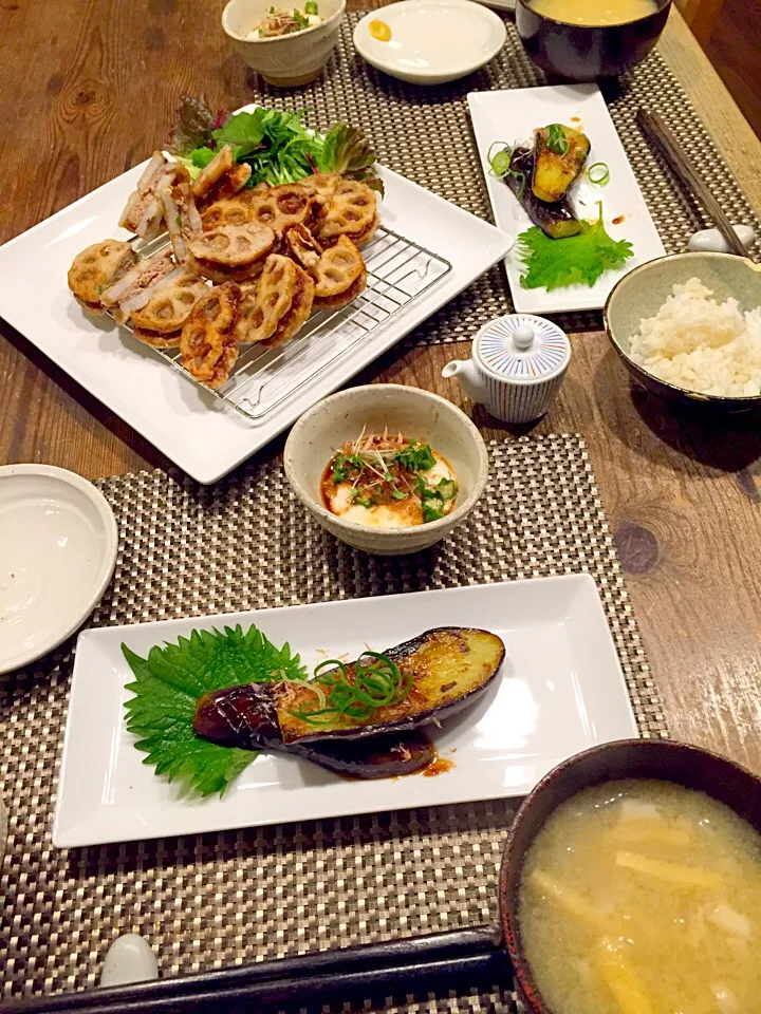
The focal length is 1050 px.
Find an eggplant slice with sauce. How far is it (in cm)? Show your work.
Location: (346, 736)
Opposite edges: (198, 734), (498, 671)
Apparent size = √((498 − 198)² + (734 − 671)²) = 307 px
Physical size ≈ 15.2 cm
Distance from the camera = focal length × physical size / apparent size = 1050 × 15.2 / 307 = 52.0 cm
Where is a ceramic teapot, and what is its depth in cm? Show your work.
Location: (514, 367)
Opposite edges: (467, 395), (565, 336)
Apparent size = √((565 − 467)² + (395 − 336)²) = 114 px
Physical size ≈ 7.0 cm
Distance from the camera = focal length × physical size / apparent size = 1050 × 7.0 / 114 = 64.5 cm
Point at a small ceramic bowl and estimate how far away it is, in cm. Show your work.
Location: (375, 419)
Opposite edges: (286, 449), (487, 466)
Apparent size = √((487 − 286)² + (466 − 449)²) = 202 px
Physical size ≈ 11.7 cm
Distance from the camera = focal length × physical size / apparent size = 1050 × 11.7 / 202 = 60.8 cm
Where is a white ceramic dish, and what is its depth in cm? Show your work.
Location: (277, 790)
Opposite edges: (61, 769), (615, 663)
Apparent size = √((615 − 61)² + (769 − 663)²) = 564 px
Physical size ≈ 28.7 cm
Distance from the camera = focal length × physical size / apparent size = 1050 × 28.7 / 564 = 53.4 cm
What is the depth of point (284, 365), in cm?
70.8
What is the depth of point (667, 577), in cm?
60.9
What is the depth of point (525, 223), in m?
0.798
